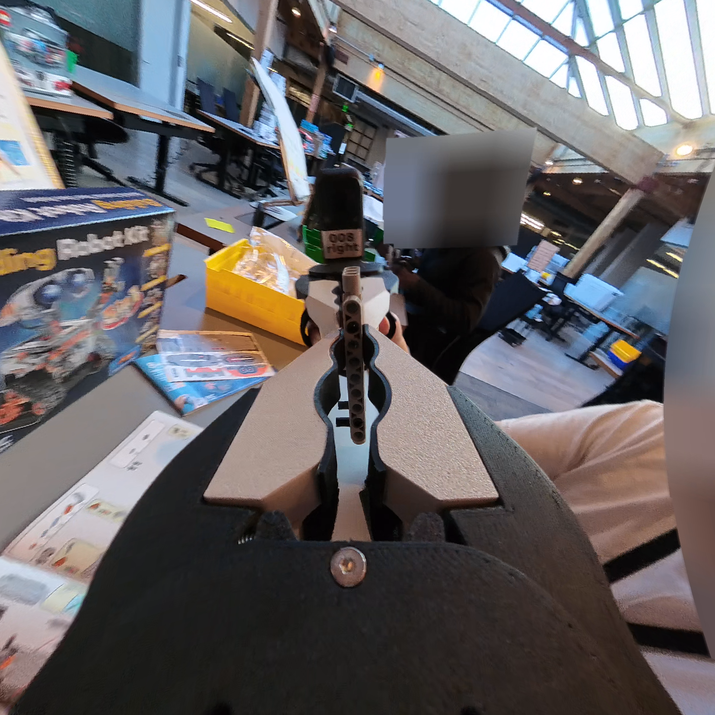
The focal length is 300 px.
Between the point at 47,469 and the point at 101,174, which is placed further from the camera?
the point at 101,174

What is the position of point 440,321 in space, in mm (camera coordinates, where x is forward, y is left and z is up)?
(1208, -335, 143)

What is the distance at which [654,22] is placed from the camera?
14.001 feet

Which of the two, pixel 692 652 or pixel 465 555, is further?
pixel 692 652

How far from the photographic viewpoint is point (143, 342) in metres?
0.440

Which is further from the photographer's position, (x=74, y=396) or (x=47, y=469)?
(x=74, y=396)

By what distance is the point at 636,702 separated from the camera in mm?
40

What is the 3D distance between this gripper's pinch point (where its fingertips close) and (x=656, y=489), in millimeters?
379

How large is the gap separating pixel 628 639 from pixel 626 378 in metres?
2.189

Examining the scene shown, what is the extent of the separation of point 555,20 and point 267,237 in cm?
722.0

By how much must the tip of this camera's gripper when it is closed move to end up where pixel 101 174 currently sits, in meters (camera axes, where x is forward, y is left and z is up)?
(2.279, 2.074, 1.472)

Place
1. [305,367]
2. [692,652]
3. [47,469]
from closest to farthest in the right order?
1. [305,367]
2. [692,652]
3. [47,469]

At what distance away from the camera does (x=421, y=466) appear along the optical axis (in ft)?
0.232

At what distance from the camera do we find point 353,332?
0.421ft

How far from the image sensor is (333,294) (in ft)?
0.735

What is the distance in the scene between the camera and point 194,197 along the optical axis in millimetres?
3374

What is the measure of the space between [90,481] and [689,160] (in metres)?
7.538

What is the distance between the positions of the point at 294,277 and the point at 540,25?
22.173 ft

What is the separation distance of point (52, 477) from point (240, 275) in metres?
0.401

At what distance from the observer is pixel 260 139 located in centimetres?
403.0

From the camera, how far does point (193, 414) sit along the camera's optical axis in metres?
0.418

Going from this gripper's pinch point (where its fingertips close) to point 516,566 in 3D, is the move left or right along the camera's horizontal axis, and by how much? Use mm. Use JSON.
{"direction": "right", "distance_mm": 29}

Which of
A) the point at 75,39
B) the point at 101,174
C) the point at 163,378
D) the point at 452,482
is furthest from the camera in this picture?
the point at 75,39

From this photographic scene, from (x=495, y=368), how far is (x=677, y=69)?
5.726 m

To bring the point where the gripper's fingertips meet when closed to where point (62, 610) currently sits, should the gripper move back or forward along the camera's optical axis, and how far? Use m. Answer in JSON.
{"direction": "forward", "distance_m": 0.071}

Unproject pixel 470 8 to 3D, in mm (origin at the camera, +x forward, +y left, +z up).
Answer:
(4861, -1838, 5651)

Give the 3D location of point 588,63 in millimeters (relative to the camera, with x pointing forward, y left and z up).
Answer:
(4950, -3813, 4845)
